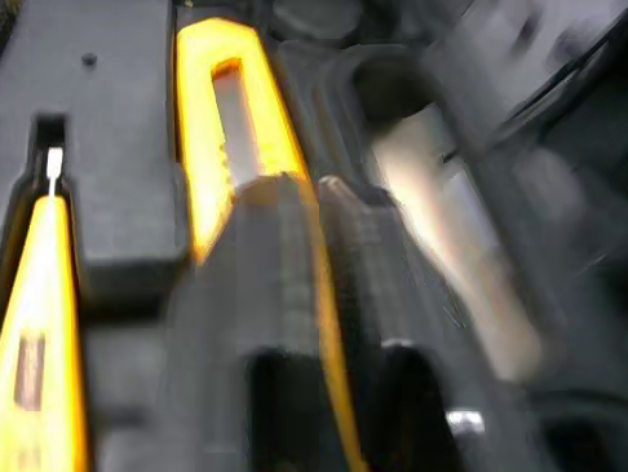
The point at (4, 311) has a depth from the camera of 8.4cm.
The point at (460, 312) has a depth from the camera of 6.5cm.
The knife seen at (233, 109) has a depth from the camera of 11.4cm.
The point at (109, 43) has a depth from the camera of 12.1cm.
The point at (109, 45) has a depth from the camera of 12.1cm.
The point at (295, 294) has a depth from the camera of 6.0cm.
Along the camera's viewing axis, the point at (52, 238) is 8.7cm out.
